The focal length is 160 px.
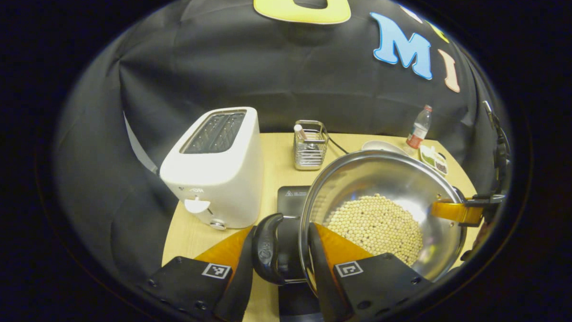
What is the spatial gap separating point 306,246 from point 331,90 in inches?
19.49

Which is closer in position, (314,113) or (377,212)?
(377,212)

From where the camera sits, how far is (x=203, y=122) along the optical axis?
0.905 ft

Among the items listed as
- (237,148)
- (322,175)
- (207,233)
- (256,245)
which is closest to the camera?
(256,245)

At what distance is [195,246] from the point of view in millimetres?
226

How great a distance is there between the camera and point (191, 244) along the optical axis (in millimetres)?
227

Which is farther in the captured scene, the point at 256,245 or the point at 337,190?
the point at 337,190

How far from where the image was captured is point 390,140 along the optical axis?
535mm

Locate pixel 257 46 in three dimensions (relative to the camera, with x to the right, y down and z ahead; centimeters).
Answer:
(-7.6, -36.6, 30.9)

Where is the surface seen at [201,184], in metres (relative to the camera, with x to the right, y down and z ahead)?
(-0.100, 0.032, 0.159)

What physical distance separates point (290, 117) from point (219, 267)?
510 mm

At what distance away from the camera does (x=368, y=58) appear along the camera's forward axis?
347mm

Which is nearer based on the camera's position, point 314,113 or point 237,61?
point 237,61

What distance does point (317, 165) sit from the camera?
0.397 m

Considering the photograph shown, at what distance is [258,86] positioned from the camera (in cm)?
40.7

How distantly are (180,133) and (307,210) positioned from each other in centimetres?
56.1

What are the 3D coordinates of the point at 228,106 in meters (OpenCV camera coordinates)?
(-0.186, -0.204, 0.444)

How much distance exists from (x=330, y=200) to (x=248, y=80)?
1.379 feet

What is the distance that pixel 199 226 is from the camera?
0.265 meters

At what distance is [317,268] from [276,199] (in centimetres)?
27.4

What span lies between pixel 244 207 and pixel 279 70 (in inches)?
16.46

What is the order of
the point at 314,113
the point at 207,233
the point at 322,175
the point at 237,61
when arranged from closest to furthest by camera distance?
the point at 322,175
the point at 207,233
the point at 237,61
the point at 314,113

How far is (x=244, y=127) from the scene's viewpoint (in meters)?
0.256
